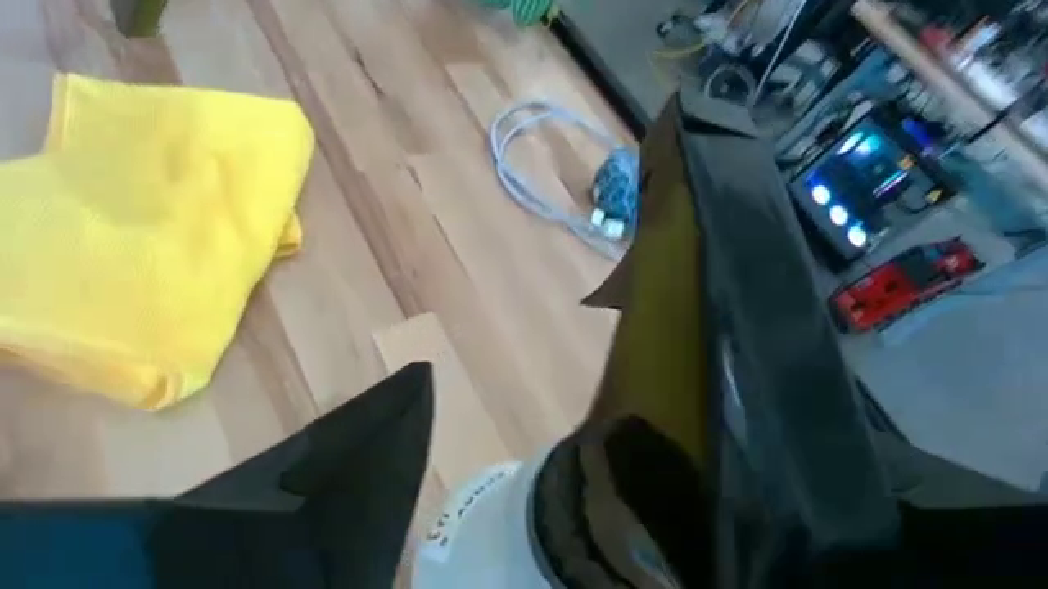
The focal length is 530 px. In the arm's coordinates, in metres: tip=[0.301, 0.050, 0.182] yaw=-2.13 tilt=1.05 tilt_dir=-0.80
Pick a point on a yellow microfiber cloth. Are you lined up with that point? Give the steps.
Yellow microfiber cloth: pixel (148, 213)
Spot straight below the gripper: (392, 559)
Error right in the picture: about -0.155 m
Error up in the picture: about 0.150 m
Picture right, in the arm's axes = (cos(yaw), sin(yaw)) = (cos(-2.13), sin(-2.13)) = (-0.531, -0.848)
Picture up, in the arm's axes = (-sin(yaw), cos(yaw)) = (0.848, -0.531)
Move = error right * picture right + error up * picture up = -0.155 * (-0.531, -0.848) + 0.150 * (0.848, -0.531) = (0.210, 0.052) m
Target = tip + move = (0.301, 0.050) + (0.210, 0.052) = (0.511, 0.102) m
Length of the move = sqrt(0.210^2 + 0.052^2) = 0.216 m
Lined up (within 0.02 m)? 0.216 >= 0.02, so no
